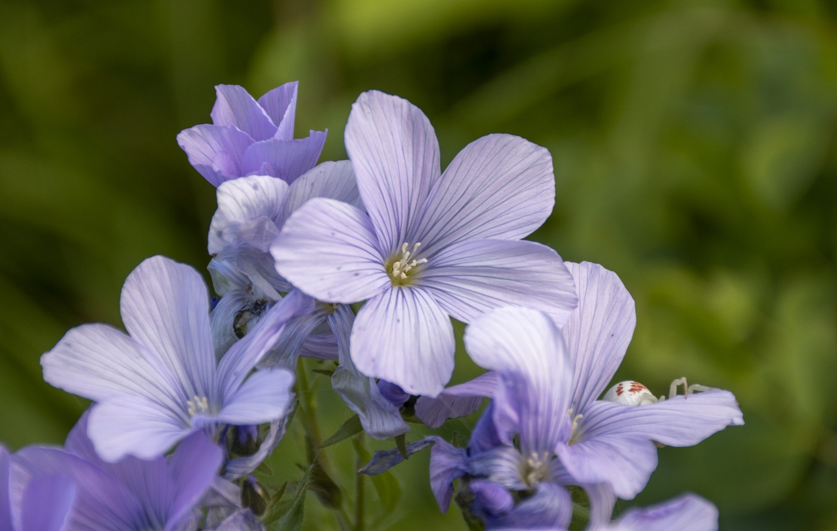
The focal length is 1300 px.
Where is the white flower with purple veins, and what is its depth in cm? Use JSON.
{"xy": [425, 242], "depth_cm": 16.1}
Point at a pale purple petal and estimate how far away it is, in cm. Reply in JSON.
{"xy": [665, 418], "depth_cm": 14.4}
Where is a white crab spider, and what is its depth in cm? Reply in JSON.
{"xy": [644, 394], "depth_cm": 15.4}
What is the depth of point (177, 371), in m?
0.15
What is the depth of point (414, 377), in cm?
14.0
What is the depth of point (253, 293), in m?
0.15
